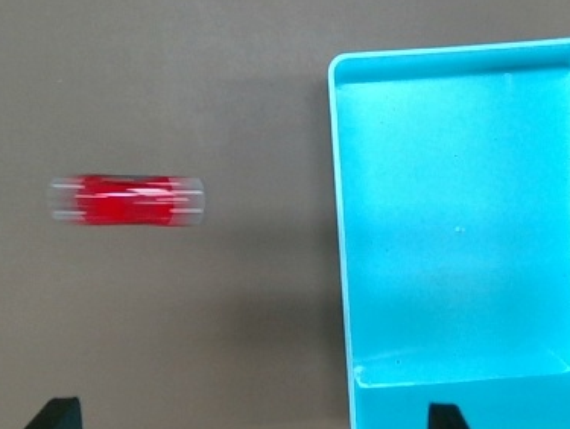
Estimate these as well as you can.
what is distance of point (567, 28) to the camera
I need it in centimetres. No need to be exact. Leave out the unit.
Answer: 52
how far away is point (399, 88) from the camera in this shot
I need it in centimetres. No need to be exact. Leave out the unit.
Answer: 53
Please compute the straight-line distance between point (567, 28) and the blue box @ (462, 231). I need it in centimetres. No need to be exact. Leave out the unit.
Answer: 21
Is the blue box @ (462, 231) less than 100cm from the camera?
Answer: yep
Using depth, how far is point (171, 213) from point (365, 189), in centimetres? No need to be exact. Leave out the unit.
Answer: 18
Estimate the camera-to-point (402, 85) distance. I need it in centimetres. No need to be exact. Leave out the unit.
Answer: 53
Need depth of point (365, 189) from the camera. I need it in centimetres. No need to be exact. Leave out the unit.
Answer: 54
